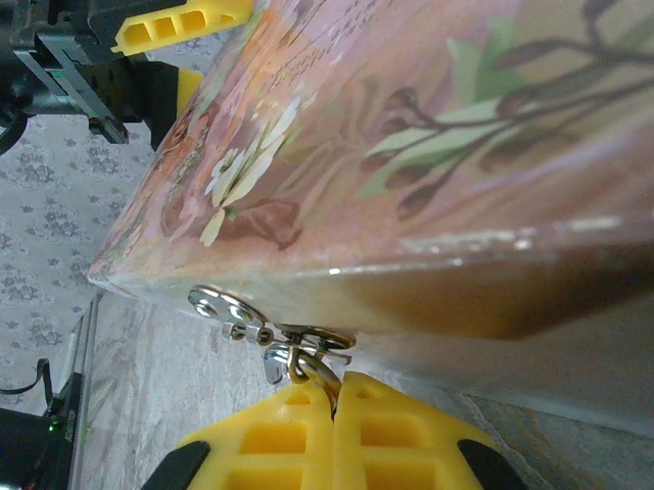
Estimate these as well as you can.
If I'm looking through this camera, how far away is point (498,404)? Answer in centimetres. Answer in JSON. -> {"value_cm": 10.5}
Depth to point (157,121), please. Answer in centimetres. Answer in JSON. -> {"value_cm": 25.9}
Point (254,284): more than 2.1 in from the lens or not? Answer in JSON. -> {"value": true}
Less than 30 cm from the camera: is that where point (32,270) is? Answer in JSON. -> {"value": false}
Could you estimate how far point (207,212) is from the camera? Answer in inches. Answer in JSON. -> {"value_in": 3.5}
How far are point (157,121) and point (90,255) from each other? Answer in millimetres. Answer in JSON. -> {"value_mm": 466}
